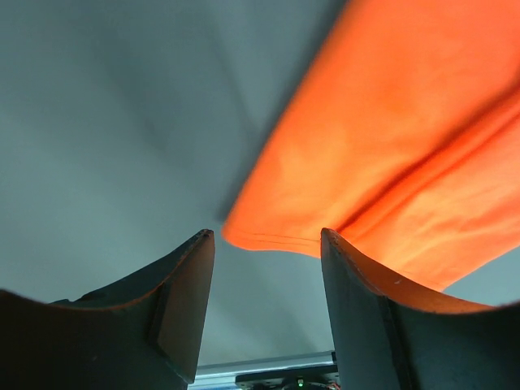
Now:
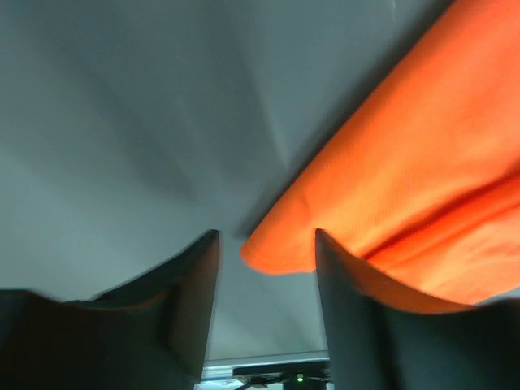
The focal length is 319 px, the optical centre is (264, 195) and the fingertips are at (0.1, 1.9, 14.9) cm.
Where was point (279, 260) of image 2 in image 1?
[254, 235]
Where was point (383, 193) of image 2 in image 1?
[335, 168]
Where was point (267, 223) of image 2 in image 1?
[242, 199]
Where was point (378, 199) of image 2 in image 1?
[333, 174]
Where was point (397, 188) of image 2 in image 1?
[346, 162]
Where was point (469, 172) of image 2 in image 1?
[399, 149]
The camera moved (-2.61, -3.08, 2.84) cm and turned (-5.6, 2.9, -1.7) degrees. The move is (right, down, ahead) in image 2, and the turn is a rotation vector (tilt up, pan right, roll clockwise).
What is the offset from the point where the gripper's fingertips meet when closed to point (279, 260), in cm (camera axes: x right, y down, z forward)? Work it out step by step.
Match in image 1: (254, 235)
Lens distortion: small
Without the rotation = (254, 235) rotated by (5.6, -2.9, 1.7) degrees = (237, 203)
Disparity in y = 203 - 260 = -57 px
Pixels from centre = 203 - 195 = 8 px
Depth = (focal length * move down - pixels from centre * move ahead) / disparity = (319 * (-3.08) - 8 * 2.84) / (-57) = (-982.52 - 22.72) / (-57) = -1005.24 / (-57) = 17.6 cm
Right of the camera = (x - centre x) * depth / focal length = (279 - 264) * 17.6 / 319 = 0.8 cm
Down from the camera = (y - centre y) * depth / focal length = (260 - 195) * 17.6 / 319 = 3.6 cm
Offset = (right, down, depth) - fingertips = (0.8, 3.6, 17.6) - (0.1, 1.9, 14.9) = (0.7, 1.7, 2.7) cm
Between the fingers? no
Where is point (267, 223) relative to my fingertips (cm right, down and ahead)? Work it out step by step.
Match in image 1: (242, 199)
Lens distortion: small
Without the rotation = (242, 199) rotated by (5.6, -2.9, 1.7) degrees = (226, 167)
Disparity in y = 167 - 223 = -56 px
Pixels from centre = 167 - 195 = -28 px
Depth = (focal length * move down - pixels from centre * move ahead) / disparity = (319 * (-3.08) - (-28) * 2.84) / (-56) = (-982.52 - (-79.52)) / (-56) = -903 / (-56) = 16.1 cm
Right of the camera = (x - centre x) * depth / focal length = (267 - 264) * 16.1 / 319 = 0.2 cm
Down from the camera = (y - centre y) * depth / focal length = (223 - 195) * 16.1 / 319 = 1.4 cm
Offset = (right, down, depth) - fingertips = (0.2, 1.4, 16.1) - (0.1, 1.9, 14.9) = (0.1, -0.5, 1.2) cm
Between the fingers? maybe
